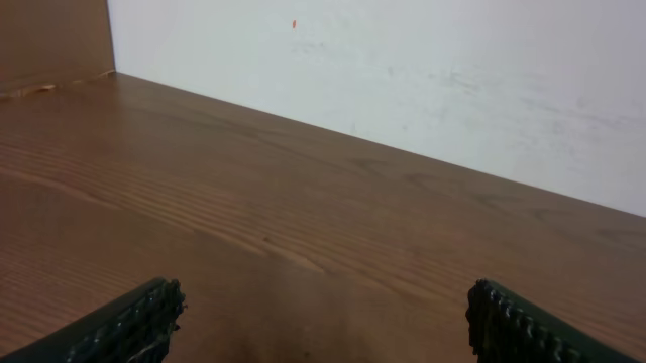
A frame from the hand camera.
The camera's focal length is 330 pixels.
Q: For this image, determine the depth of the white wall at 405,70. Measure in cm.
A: 54.7
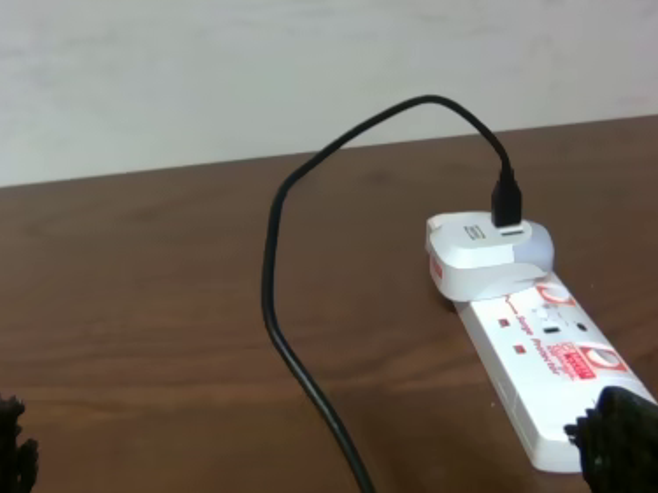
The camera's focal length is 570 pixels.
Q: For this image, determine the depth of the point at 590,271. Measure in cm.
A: 40.0
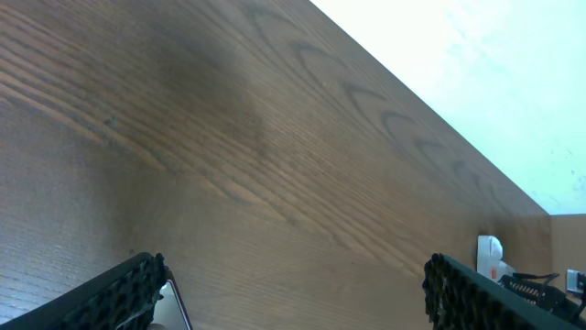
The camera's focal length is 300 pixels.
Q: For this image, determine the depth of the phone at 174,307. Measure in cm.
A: 29.7
